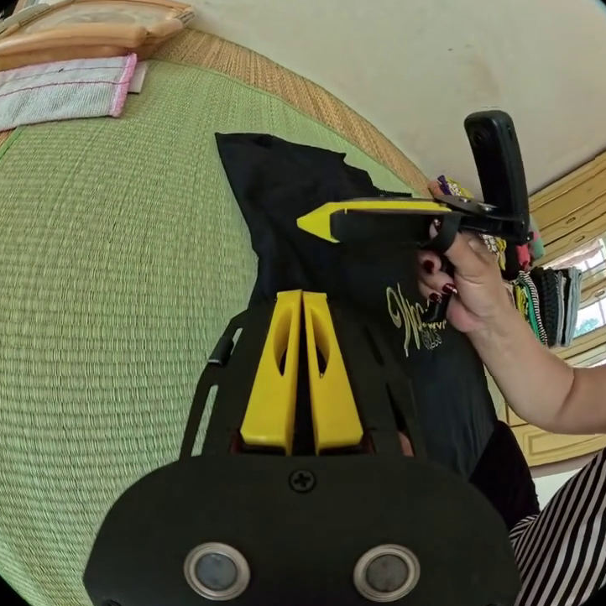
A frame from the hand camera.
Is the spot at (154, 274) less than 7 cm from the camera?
no

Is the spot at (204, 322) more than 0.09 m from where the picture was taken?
yes

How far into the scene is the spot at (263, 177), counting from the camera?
27 cm

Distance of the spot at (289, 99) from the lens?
43 cm

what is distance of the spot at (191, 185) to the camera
21 cm

